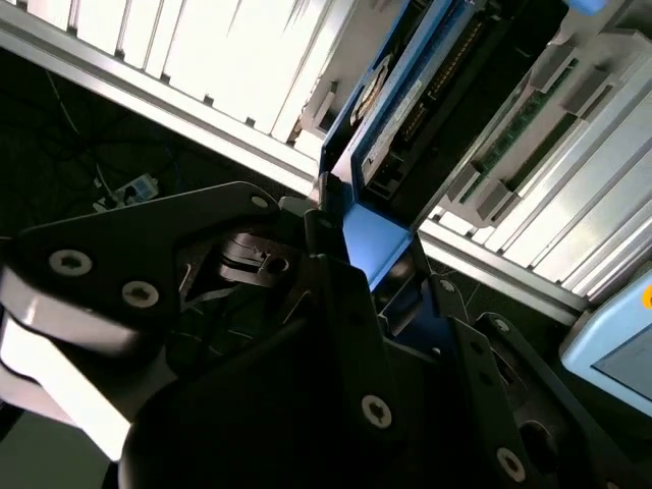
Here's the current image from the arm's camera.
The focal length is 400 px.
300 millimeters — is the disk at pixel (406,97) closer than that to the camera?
Yes
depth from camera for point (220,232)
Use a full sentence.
The picture puts point (220,232) at a depth of 95 millimeters.
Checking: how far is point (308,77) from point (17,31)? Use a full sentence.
The segment joining point (308,77) and point (17,31) has a length of 241 millimeters.
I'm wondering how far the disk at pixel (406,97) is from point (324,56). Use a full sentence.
Measured in 3D, the distance from point (324,56) to the disk at pixel (406,97) is 219 millimeters.
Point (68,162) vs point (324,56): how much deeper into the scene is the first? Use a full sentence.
Behind point (324,56), at a greater camera distance, sits point (68,162), by 932 millimeters.
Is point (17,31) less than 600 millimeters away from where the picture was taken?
Yes
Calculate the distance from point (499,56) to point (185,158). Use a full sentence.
Measured point to point, point (499,56) and point (185,158) are 1233 millimeters apart.
